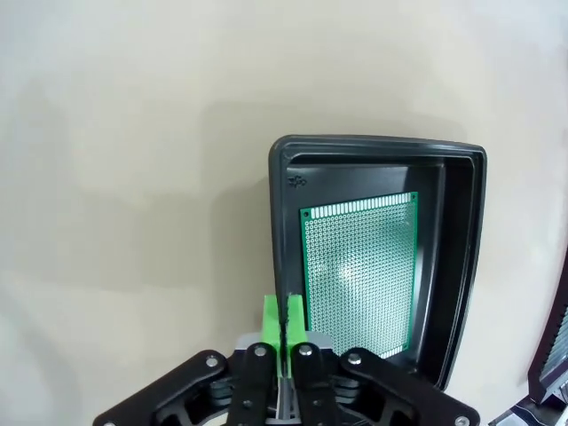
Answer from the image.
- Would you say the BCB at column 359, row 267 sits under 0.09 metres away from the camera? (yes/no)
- no
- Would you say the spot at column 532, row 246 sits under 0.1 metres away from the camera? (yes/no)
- no
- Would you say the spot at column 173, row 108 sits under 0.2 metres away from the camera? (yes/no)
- yes
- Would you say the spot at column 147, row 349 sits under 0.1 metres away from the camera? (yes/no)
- no
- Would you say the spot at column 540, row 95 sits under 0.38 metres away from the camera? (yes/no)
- yes
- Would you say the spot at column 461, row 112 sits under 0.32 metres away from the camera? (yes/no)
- yes
